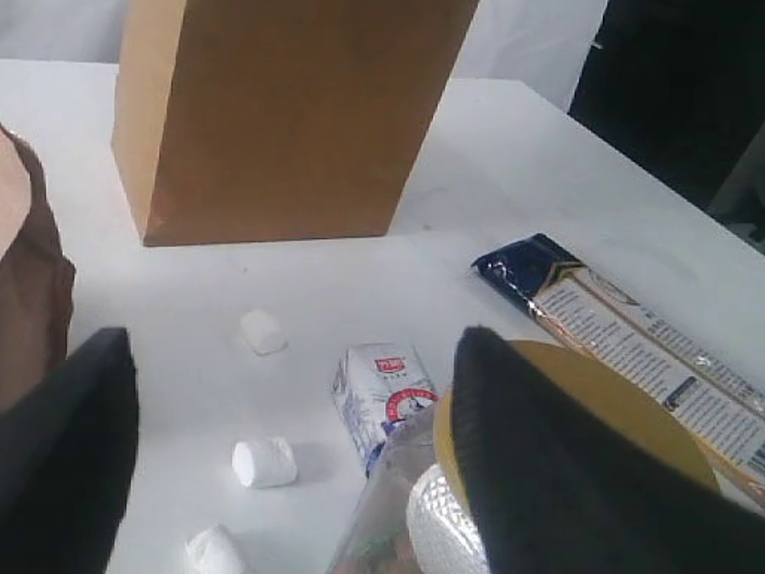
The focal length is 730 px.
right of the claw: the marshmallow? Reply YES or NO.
NO
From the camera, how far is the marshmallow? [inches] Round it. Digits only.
15
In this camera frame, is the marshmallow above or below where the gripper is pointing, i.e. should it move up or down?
down
